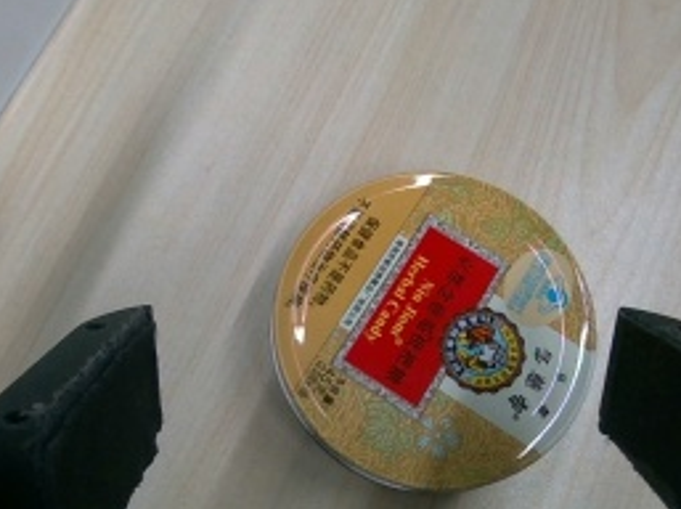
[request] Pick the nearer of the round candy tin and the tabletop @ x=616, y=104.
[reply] The round candy tin
